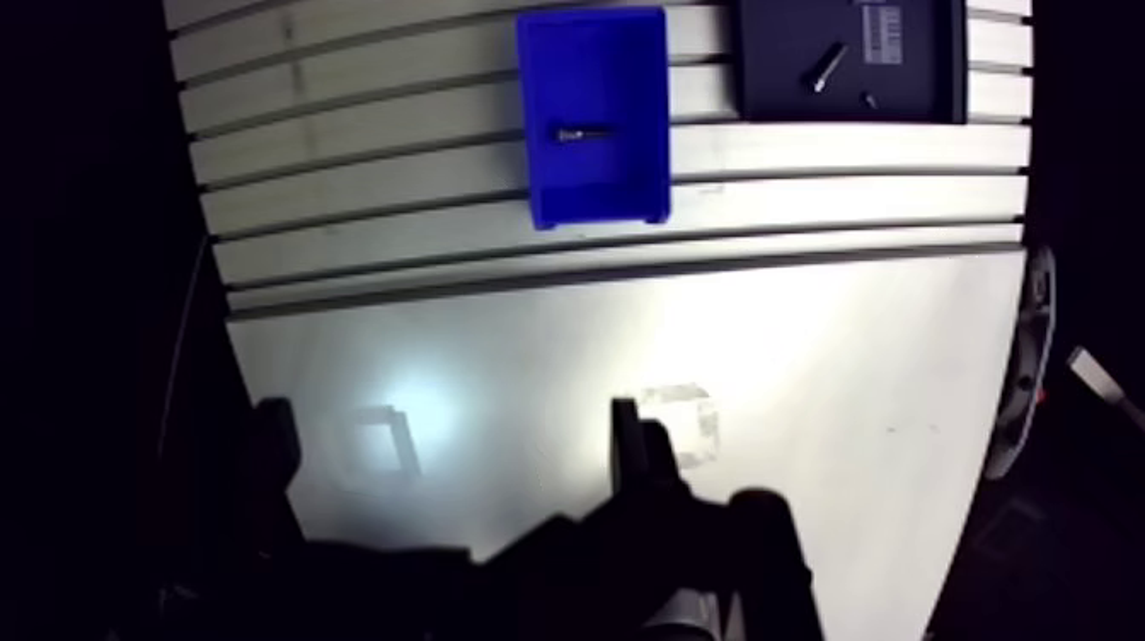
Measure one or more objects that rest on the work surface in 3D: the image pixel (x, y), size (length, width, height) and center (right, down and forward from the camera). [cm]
blue plastic bin: [595, 82]; [16.7, 10.6, 6.5]; [1.6, -15.6, 47.7] cm

